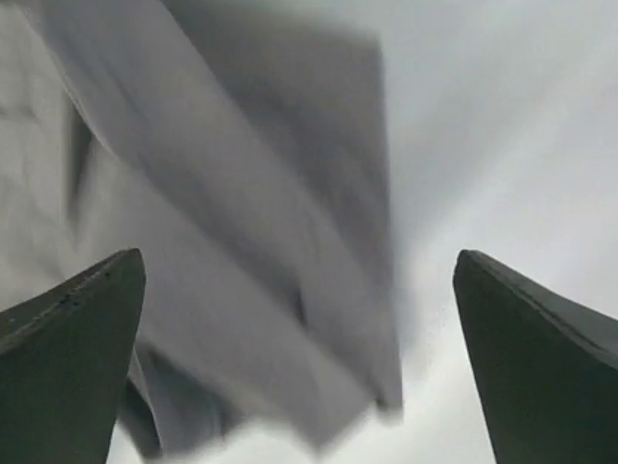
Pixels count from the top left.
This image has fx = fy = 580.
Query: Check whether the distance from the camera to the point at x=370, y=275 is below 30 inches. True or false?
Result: true
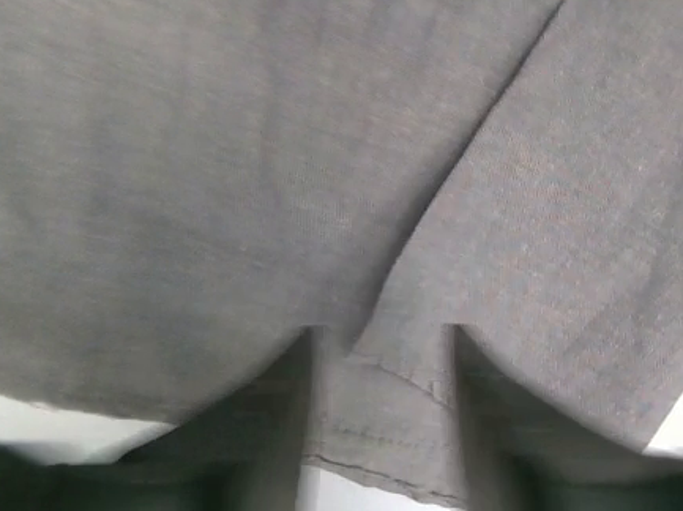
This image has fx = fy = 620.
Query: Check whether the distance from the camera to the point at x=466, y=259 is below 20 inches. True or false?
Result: true
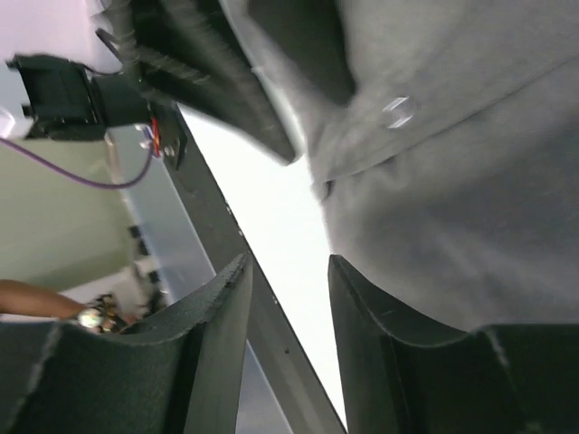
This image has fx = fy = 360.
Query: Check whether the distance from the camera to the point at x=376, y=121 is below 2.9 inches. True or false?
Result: false
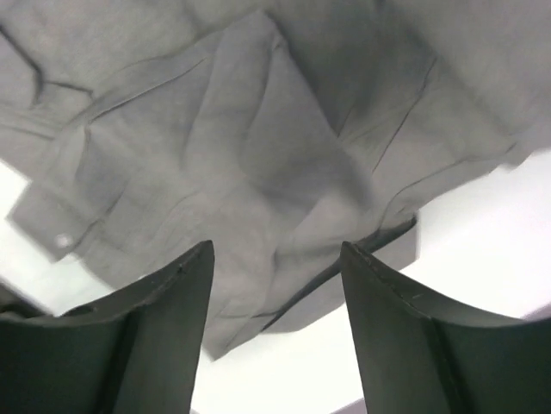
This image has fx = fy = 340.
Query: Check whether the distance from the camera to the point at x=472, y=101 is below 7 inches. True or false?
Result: false
